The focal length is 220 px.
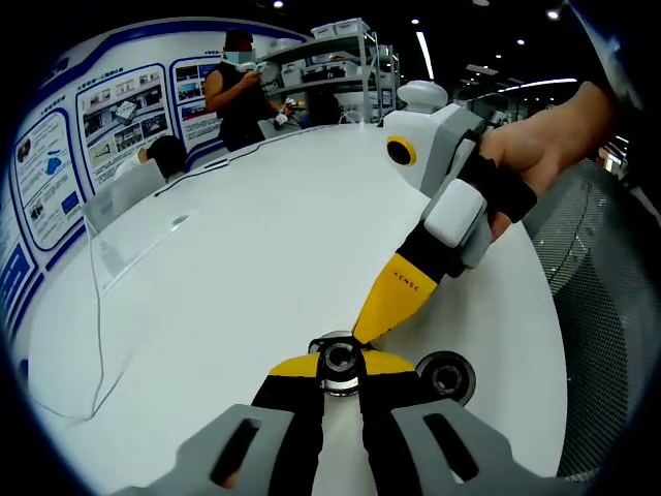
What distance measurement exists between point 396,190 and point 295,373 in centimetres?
33.6

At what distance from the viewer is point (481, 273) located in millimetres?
187

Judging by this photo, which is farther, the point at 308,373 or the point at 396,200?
the point at 396,200

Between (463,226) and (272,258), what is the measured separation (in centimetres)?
19.6

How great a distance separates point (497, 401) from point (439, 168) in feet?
0.56

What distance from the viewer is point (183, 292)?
0.20 metres

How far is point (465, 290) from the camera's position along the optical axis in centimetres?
17.4

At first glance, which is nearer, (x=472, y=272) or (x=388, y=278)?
(x=388, y=278)

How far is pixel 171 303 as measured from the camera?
189 millimetres

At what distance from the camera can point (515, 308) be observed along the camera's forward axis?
0.15m

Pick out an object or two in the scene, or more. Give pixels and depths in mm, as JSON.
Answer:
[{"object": "table", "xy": [258, 227], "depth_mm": 293}, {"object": "small metal wheel", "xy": [340, 357], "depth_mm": 130}]

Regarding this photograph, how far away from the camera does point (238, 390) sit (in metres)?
0.12

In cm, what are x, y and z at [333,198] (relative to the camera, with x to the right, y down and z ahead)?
(-0.7, -8.7, 34.3)

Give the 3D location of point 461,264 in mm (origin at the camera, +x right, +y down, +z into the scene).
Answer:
(70, 6, 109)

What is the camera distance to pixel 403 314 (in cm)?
10.1

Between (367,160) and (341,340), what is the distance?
492 mm

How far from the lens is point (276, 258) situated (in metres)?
0.24

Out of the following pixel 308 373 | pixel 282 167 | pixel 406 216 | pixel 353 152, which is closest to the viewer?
pixel 308 373
